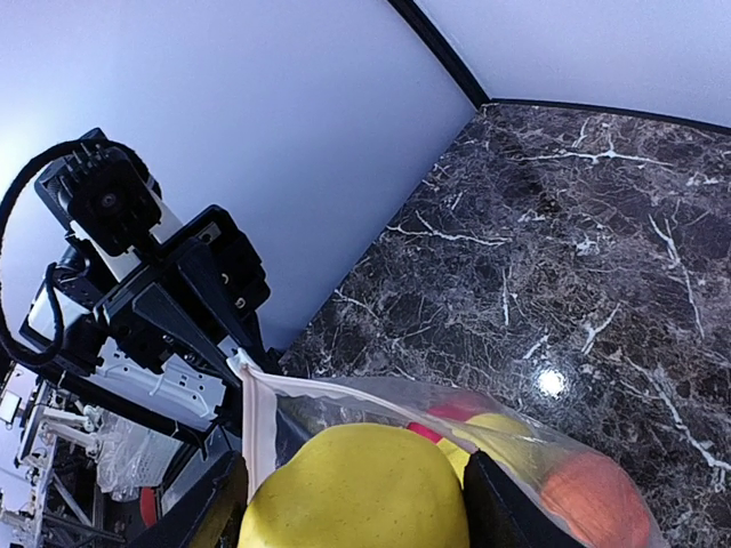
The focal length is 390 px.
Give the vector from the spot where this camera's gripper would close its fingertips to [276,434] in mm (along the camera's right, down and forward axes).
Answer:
(-32, 12, 53)

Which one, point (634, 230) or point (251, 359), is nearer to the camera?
point (251, 359)

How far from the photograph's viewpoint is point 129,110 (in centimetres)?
54.1

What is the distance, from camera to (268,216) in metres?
0.712

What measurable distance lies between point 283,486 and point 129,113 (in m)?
0.665

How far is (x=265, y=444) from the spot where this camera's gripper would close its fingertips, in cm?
6.0

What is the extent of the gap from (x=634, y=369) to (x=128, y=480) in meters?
0.985

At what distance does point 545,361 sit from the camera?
398 millimetres

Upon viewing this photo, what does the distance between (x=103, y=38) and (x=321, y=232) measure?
0.551 meters

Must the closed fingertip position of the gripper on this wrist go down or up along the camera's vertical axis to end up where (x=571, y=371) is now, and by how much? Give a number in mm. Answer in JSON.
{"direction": "down", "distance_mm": 53}

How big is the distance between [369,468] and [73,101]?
2.317ft

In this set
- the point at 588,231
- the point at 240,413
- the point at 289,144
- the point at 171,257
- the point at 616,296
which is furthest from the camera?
the point at 289,144

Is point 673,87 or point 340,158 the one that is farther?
point 340,158

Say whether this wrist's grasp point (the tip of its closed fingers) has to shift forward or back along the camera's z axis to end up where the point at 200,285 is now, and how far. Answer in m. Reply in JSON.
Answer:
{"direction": "forward", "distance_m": 0.093}

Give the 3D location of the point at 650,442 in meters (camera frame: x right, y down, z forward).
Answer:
(0.275, 0.156, 0.269)

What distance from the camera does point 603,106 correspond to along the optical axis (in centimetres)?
52.1

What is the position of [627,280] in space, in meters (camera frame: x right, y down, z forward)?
(0.307, 0.006, 0.368)

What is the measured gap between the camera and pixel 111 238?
158 mm

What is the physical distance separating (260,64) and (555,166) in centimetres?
51.9

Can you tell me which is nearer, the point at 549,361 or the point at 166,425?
the point at 549,361

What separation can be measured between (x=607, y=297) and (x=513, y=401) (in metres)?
0.159

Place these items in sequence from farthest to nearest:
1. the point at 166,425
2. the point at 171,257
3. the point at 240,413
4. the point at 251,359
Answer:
1. the point at 166,425
2. the point at 240,413
3. the point at 171,257
4. the point at 251,359

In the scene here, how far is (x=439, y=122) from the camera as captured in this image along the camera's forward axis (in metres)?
0.784

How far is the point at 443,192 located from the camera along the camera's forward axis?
2.263 feet

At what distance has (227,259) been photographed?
231 mm

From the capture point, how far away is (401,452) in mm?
89

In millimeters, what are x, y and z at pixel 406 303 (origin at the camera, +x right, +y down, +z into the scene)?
(80, 45, 612)
